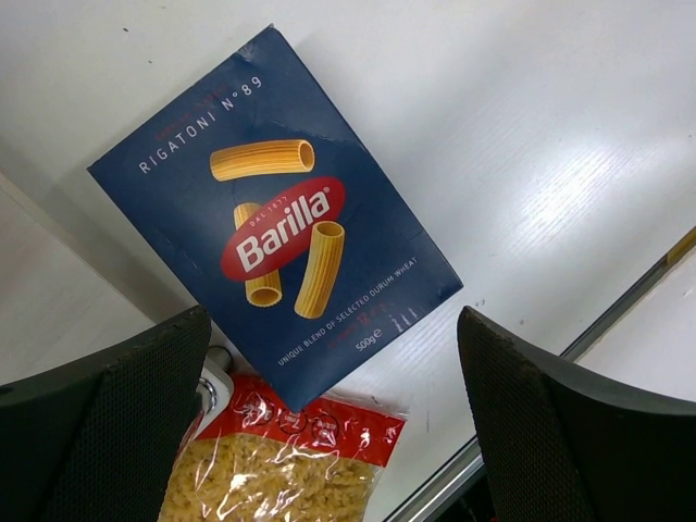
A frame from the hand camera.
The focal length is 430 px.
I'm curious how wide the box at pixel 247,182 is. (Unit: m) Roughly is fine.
0.14 metres
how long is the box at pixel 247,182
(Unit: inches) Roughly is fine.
8 inches
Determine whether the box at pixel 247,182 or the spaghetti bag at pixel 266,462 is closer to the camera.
the box
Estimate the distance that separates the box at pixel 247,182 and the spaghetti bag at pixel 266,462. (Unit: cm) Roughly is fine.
21 centimetres
